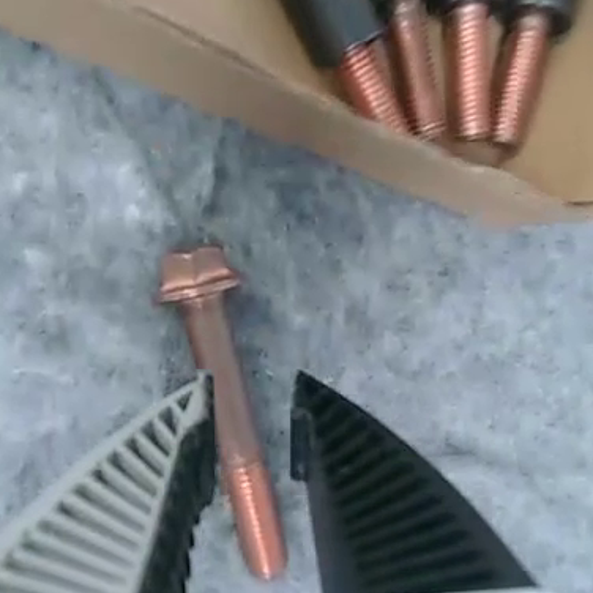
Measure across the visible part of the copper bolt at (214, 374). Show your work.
Physical size ≈ 6.6 cm
Opposite edges: (192, 250), (249, 570)
Apparent size = √((249 − 192)² + (570 − 250)²) = 325 px
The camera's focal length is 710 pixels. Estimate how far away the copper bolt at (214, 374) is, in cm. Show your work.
Depth = focal length × physical size ÷ apparent size = 710 × 6.6 ÷ 325 = 14.4 cm
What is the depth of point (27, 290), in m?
0.13
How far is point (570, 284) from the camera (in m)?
0.16
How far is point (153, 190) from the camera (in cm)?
13.6
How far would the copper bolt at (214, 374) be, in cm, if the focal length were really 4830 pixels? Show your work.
Depth = focal length × physical size ÷ apparent size = 4830 × 6.6 ÷ 325 = 98.1 cm
